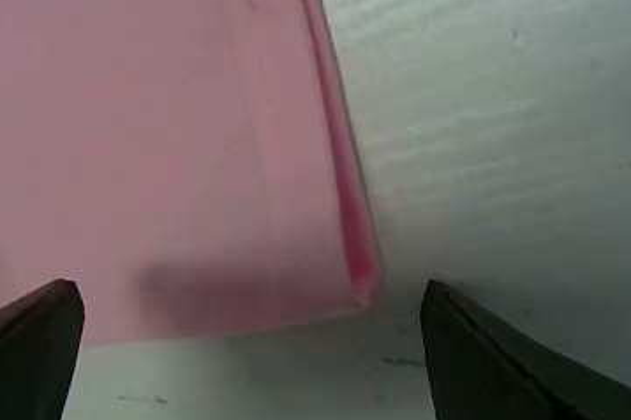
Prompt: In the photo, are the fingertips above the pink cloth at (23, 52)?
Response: Nope.

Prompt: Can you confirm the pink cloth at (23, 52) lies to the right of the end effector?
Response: Nope.

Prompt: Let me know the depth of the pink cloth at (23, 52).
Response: 17.1 cm.

